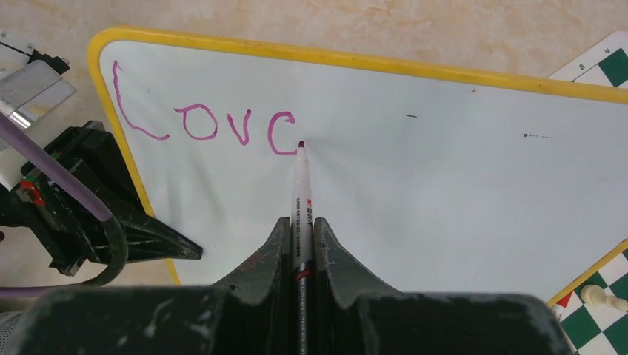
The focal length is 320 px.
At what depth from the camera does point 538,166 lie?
0.187 meters

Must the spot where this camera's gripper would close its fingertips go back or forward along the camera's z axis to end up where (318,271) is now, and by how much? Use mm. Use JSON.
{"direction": "back", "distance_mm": 65}

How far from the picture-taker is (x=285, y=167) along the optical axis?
20.7 cm

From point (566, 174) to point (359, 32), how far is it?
27.7cm

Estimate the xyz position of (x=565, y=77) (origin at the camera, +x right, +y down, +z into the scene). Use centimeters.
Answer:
(30.5, -12.5, 38.4)

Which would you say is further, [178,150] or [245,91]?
[178,150]

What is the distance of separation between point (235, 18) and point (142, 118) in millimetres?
241

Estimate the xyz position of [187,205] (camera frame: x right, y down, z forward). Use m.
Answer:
(-0.096, 0.020, 0.244)

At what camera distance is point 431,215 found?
0.729 feet

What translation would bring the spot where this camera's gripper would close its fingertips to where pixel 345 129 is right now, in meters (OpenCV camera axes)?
(0.022, -0.049, 0.035)

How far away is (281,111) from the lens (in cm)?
18.0

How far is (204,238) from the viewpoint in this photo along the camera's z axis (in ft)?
0.880

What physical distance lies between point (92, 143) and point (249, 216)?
12.2 centimetres

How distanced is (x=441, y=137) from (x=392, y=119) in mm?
31

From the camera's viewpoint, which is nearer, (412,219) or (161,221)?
(412,219)

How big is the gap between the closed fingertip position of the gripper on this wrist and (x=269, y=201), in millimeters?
86

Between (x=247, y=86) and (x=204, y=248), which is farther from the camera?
(x=204, y=248)

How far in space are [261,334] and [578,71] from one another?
49.6 cm

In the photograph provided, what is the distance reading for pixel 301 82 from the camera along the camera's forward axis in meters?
0.167

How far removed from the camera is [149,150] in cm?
21.1

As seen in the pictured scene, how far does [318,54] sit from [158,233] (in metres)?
0.190

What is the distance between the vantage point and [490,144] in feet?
0.591

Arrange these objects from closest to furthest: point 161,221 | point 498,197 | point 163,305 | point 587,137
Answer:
point 163,305
point 587,137
point 498,197
point 161,221

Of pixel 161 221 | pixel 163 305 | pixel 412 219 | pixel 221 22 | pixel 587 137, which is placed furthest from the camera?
pixel 221 22

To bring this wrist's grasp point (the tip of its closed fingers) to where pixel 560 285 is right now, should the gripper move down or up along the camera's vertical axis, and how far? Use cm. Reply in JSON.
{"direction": "down", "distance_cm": 6.8}

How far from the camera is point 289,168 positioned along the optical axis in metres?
0.207

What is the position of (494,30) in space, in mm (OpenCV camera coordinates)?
(220, -182, 386)
